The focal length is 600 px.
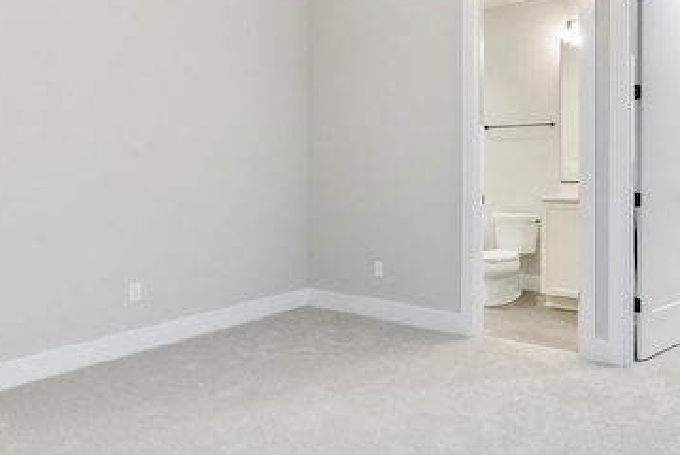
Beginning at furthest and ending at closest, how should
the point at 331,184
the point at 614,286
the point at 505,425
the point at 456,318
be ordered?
1. the point at 331,184
2. the point at 456,318
3. the point at 614,286
4. the point at 505,425

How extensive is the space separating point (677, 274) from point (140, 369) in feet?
10.4

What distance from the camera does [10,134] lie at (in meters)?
3.23

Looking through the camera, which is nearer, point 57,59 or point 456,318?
point 57,59

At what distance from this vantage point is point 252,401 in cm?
298

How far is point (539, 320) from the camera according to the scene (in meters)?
4.31

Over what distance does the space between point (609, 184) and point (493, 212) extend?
2192mm

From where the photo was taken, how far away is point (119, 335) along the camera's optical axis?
3.77 meters

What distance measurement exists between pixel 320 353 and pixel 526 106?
2941 mm

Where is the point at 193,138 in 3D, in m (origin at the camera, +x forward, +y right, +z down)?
(4.07, -0.96, -0.60)

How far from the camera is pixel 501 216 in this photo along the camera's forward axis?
5.13 meters

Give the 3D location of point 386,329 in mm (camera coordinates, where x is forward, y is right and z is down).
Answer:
(4149, 332, 685)

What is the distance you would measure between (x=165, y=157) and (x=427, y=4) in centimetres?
202

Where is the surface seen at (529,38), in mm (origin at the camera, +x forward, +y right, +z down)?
(5028, 1696, -1685)

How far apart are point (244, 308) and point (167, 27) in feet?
6.51

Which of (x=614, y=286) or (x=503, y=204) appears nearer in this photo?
(x=614, y=286)

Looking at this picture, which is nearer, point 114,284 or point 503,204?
point 114,284

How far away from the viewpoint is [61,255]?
11.4 ft

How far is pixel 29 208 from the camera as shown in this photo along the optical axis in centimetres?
333

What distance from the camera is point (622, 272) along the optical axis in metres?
3.19

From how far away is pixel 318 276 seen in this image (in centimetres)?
482

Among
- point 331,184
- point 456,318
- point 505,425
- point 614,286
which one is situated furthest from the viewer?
point 331,184

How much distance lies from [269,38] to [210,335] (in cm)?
217
